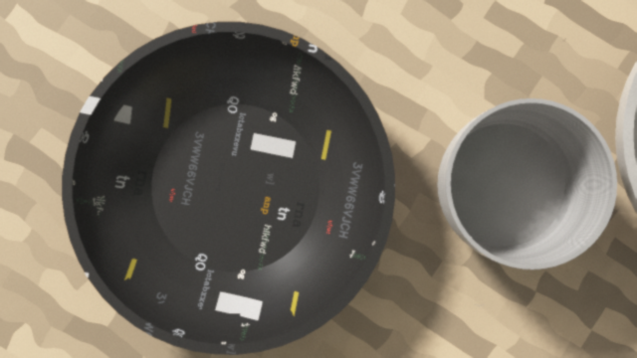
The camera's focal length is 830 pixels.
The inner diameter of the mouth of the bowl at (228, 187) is 11.1 cm.
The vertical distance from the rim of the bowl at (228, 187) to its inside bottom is 2.5 cm.
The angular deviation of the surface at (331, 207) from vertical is 55 deg.
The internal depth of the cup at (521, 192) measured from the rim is 4.1 cm.
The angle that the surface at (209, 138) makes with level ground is 0 deg.
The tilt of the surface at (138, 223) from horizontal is 36 deg.
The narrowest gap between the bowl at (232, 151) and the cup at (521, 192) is 1.6 cm.
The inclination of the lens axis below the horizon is 89 deg.
